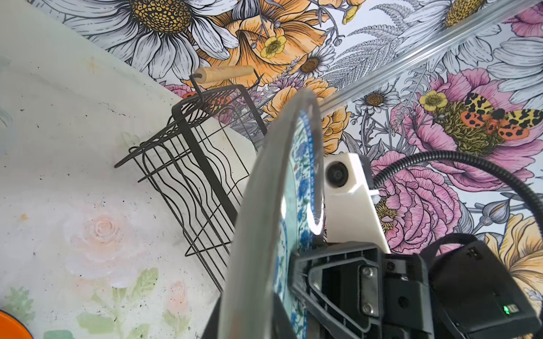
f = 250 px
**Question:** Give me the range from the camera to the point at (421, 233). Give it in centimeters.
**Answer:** Approximately 71.8 cm.

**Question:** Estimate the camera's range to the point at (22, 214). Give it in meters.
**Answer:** The point at (22, 214) sits about 0.243 m away.

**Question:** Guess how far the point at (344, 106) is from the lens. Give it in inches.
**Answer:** Around 34.1 in.

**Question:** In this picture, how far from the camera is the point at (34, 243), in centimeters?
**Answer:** About 24.4 cm from the camera.

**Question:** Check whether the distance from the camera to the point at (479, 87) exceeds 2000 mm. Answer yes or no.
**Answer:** No

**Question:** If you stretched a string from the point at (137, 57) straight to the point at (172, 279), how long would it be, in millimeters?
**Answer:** 410 mm or so.

